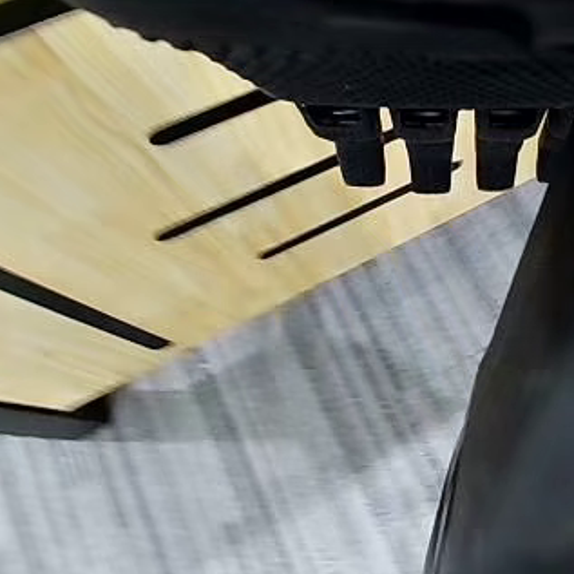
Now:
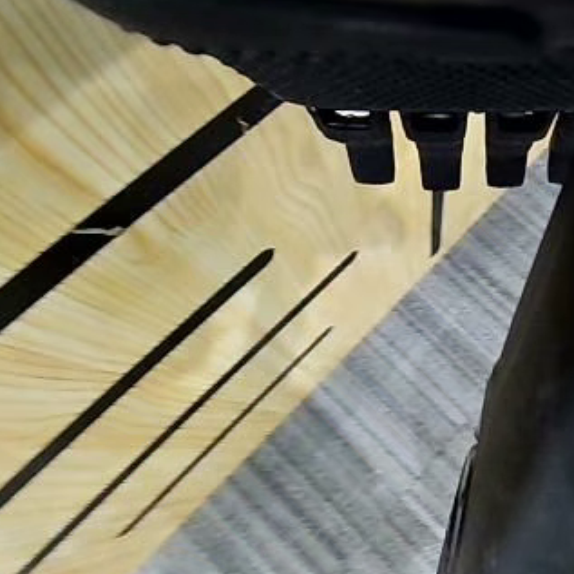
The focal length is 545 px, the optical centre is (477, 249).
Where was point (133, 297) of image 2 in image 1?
hidden
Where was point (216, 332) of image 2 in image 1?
hidden
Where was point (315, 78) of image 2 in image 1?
on the gripper
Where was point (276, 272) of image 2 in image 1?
hidden
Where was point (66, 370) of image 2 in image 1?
hidden
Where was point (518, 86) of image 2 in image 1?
on the gripper
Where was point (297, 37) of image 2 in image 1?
on the gripper
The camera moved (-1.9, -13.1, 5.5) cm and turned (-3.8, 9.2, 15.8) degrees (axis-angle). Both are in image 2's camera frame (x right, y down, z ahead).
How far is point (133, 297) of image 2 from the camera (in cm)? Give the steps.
Same point in image 1: hidden, so can't triangulate
Depth by eye: about 20.1 cm
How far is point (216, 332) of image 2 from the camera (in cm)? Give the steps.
Same point in image 1: hidden, so can't triangulate
Depth by eye: about 28.0 cm
